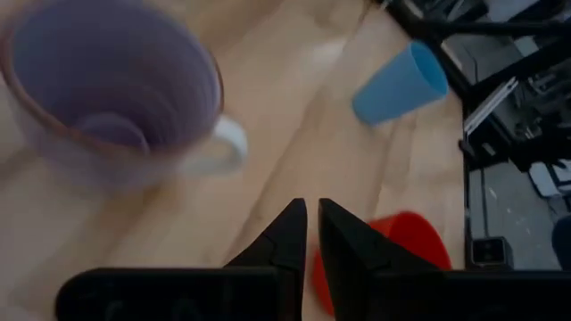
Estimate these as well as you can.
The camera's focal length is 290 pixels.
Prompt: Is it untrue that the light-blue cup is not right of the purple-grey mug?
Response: yes

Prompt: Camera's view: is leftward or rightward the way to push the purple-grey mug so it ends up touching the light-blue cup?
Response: rightward

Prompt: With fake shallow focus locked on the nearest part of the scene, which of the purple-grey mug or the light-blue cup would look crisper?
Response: the purple-grey mug

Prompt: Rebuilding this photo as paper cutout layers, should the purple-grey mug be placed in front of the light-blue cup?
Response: yes

